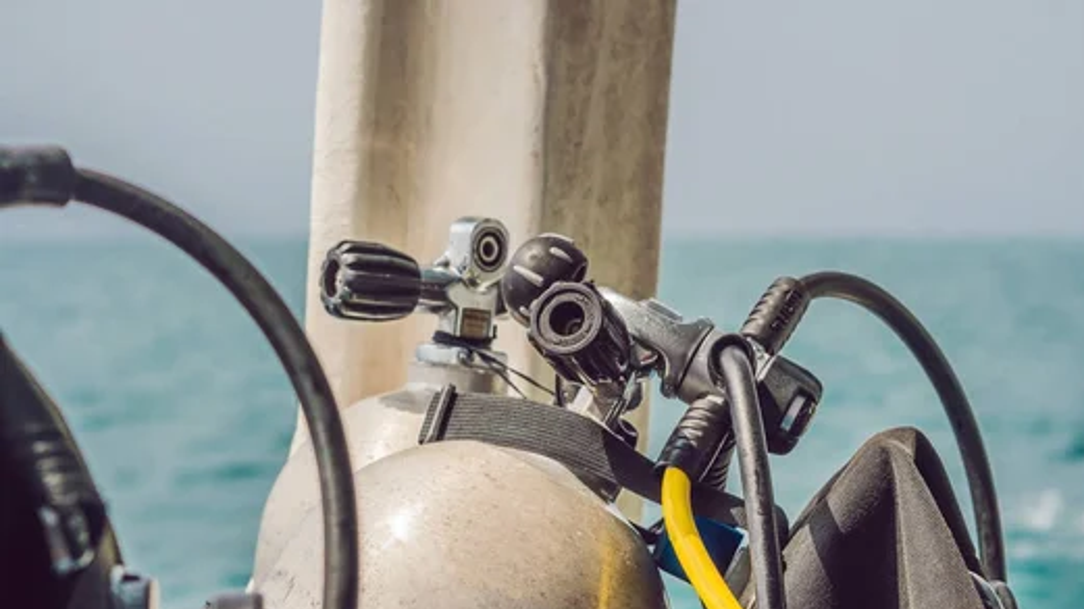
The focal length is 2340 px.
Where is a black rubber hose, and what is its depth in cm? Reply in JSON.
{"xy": [943, 391], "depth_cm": 126.4}
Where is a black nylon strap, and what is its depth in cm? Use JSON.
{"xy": [562, 445], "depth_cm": 114.8}
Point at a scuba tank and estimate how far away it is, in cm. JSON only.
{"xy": [427, 368], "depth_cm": 131.9}
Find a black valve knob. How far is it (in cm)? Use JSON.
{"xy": [369, 281], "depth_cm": 122.6}
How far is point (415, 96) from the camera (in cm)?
159.6
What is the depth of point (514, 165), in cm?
154.9
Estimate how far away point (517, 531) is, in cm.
108.0
